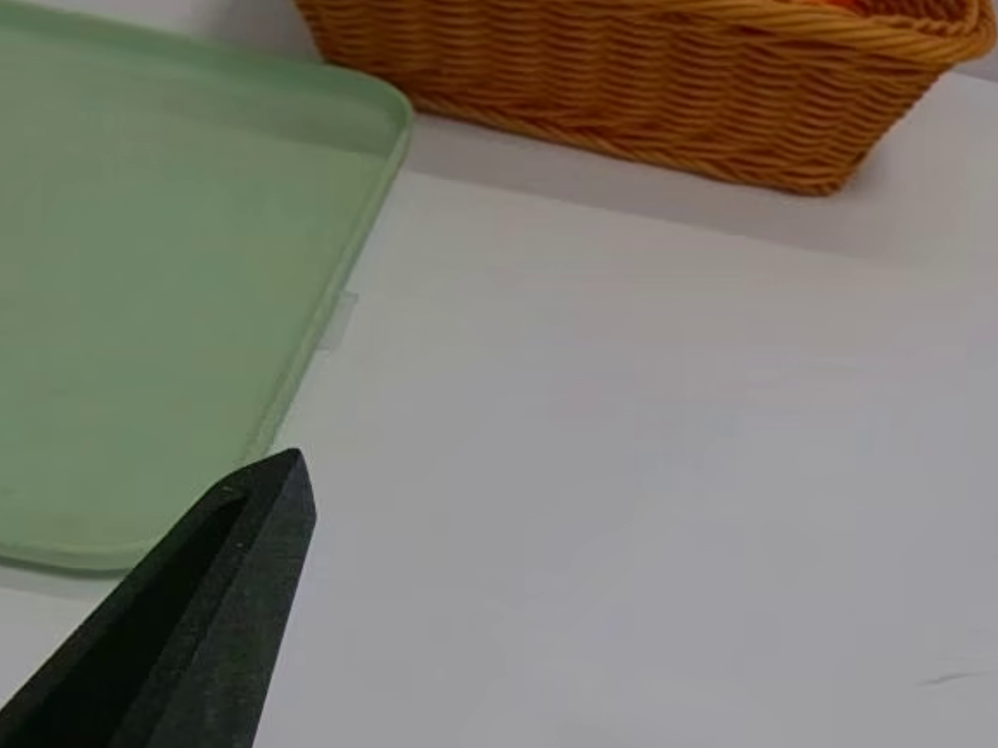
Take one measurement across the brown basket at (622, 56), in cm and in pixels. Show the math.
Real size ~ 25.7 cm
Edge pixels: (319, 48), (986, 48)
Apparent size = 986 - 319 = 667 px
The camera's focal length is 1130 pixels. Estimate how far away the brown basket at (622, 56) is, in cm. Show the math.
Distance from the camera = focal length * real size / apparent size = 1130 * 25.7 / 667 = 43.5 cm
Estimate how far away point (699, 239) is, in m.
0.440
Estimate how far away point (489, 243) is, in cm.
41.2
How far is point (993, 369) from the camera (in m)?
0.418
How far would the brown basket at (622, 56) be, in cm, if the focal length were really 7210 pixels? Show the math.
Distance from the camera = focal length * real size / apparent size = 7210 * 25.7 / 667 = 277.8 cm
